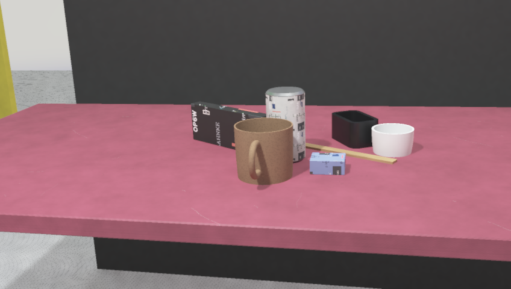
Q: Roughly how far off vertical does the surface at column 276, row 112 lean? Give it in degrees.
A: 0
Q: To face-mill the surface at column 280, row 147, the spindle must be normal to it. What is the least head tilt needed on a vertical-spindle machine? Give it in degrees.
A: 89
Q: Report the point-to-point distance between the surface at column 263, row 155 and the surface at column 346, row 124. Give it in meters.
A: 0.246
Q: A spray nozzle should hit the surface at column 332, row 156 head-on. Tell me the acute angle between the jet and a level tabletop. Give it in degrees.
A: 90
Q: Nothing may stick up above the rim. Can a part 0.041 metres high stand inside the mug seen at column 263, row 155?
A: Yes.
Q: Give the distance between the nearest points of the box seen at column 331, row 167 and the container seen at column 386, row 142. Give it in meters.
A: 0.084
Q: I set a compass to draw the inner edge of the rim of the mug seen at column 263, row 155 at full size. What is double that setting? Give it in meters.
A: 0.089
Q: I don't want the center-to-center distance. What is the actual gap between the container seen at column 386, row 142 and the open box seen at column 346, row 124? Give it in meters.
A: 0.007
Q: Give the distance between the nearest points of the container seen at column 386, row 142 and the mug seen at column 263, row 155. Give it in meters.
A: 0.167
